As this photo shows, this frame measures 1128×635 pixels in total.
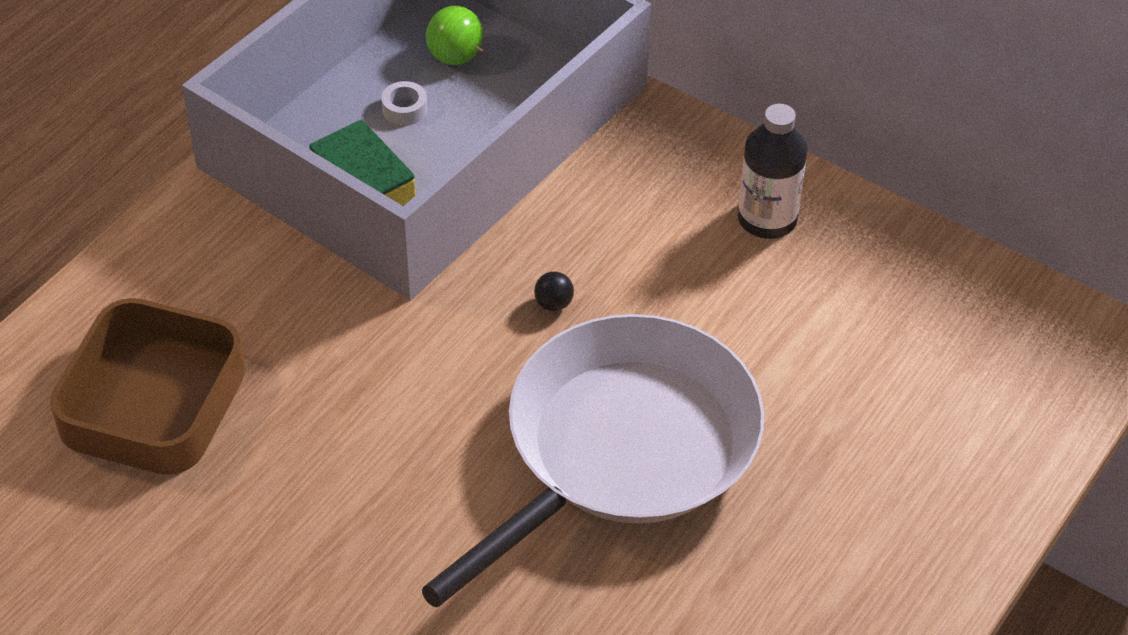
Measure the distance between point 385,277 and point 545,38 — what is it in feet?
1.313

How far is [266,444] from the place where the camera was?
200.1cm

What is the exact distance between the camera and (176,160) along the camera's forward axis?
134.33 inches

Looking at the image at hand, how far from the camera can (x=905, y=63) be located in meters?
2.466

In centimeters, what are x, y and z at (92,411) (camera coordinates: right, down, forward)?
(-45.4, 9.0, 202.0)

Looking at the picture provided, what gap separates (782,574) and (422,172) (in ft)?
2.002

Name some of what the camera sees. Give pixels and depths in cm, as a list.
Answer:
- bottle (773, 175): 210.6 cm
- ball (553, 291): 208.3 cm

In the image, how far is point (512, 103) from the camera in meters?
2.299

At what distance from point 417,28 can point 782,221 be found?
1.641 ft

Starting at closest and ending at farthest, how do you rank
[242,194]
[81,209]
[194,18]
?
1. [242,194]
2. [81,209]
3. [194,18]

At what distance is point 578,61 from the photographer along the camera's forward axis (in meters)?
2.173

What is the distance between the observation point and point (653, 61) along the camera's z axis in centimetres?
273.0

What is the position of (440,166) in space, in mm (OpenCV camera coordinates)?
(-132, -161, 2236)

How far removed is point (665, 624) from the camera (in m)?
1.877

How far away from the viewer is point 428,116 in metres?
2.285

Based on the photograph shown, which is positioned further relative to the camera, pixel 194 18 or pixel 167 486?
pixel 194 18

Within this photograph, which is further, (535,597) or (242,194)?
(242,194)

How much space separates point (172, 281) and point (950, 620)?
2.766ft
